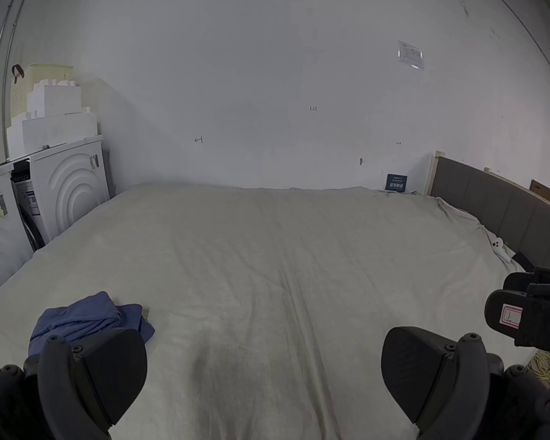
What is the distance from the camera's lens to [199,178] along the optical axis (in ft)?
4.03

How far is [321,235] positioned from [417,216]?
0.59 meters

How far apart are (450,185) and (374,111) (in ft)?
2.25

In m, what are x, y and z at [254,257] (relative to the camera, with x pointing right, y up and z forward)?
(-0.056, -0.102, 0.574)

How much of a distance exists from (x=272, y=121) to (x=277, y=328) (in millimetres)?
1073

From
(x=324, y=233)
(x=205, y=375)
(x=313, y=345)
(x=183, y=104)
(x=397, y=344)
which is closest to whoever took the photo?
(x=397, y=344)

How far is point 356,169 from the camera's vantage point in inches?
50.99

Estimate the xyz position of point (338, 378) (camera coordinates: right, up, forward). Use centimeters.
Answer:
(10.9, -26.2, 28.6)

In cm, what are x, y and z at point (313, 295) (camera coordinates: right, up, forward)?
(8.7, -17.0, 46.3)

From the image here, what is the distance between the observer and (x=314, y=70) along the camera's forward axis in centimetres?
102.6

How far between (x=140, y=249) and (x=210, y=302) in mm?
306

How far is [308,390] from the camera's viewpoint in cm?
26.7

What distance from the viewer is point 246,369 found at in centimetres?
29.6

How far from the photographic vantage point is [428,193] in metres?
1.31

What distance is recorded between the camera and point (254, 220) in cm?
78.0

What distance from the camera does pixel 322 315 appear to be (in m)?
0.41

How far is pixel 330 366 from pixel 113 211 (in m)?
0.97

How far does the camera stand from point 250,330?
14.55 inches

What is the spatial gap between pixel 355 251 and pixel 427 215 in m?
0.63

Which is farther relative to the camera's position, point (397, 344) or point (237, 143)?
point (237, 143)

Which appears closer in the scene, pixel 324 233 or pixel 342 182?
pixel 324 233

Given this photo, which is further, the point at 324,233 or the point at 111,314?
the point at 324,233

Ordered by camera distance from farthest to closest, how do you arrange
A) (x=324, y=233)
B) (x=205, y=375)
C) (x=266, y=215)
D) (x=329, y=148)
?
(x=329, y=148) → (x=266, y=215) → (x=324, y=233) → (x=205, y=375)
